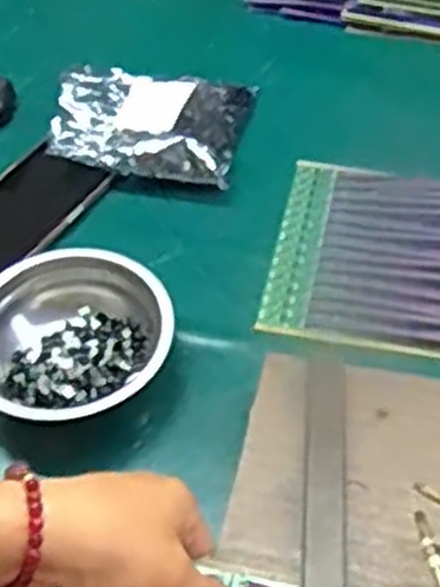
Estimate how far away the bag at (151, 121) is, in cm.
72.2
